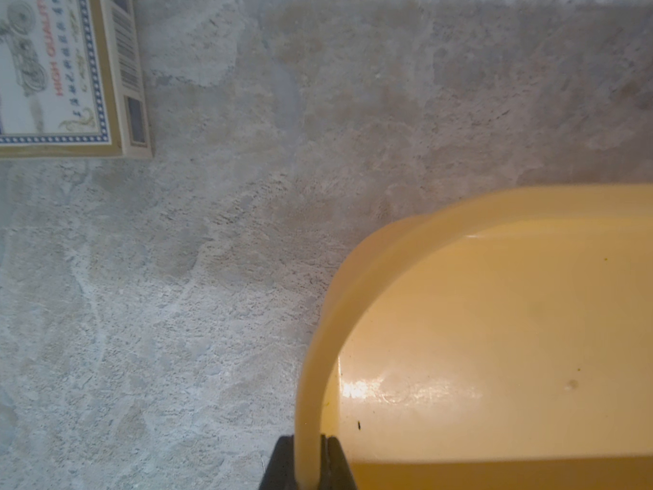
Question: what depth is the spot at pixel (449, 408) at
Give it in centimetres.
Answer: 14.1

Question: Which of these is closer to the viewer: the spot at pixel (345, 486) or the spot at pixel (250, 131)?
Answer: spot at pixel (345, 486)

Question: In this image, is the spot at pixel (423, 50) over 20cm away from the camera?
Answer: No.

